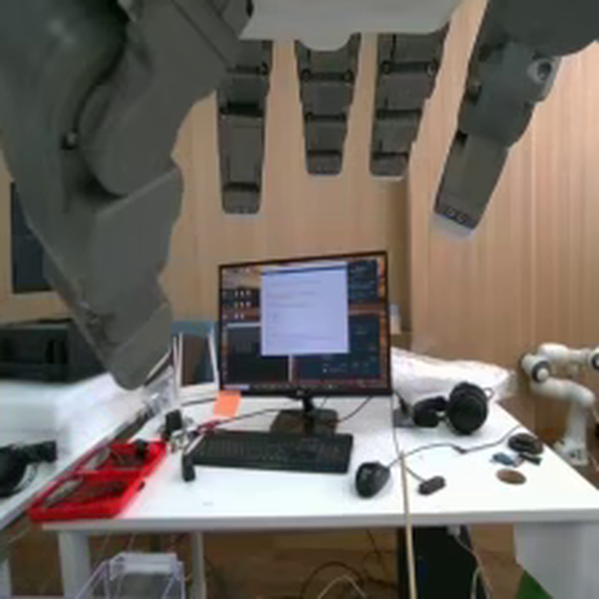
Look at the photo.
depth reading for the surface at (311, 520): 74.5 centimeters
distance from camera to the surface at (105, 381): 123.7 centimeters
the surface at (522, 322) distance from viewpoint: 255.2 centimeters
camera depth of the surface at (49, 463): 100.9 centimeters
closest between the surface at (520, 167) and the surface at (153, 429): The surface at (153, 429)
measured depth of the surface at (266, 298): 116.5 centimeters
